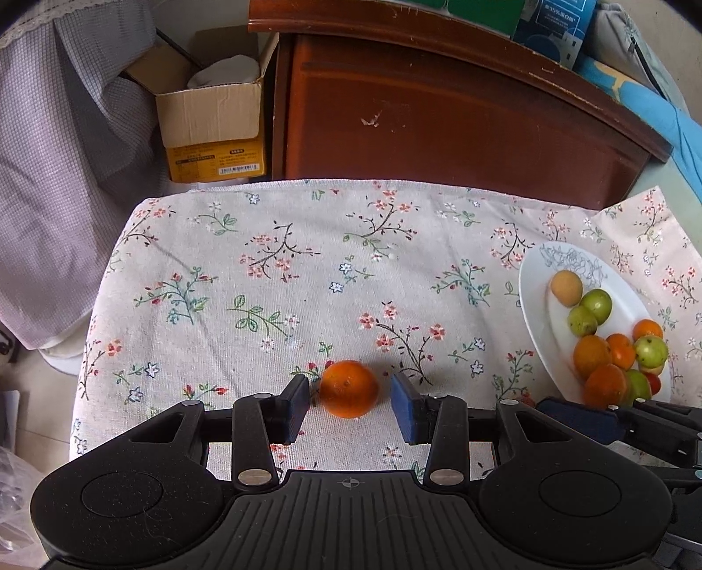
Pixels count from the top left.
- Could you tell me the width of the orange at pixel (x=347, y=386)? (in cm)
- About 2.9 centimeters, judging by the image.
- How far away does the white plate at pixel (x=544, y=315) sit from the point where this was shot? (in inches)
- I'd say 8.8 inches.
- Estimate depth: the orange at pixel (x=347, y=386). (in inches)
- 6.1 inches from the camera.
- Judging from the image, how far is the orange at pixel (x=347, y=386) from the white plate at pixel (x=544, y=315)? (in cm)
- Approximately 16.9 centimeters.
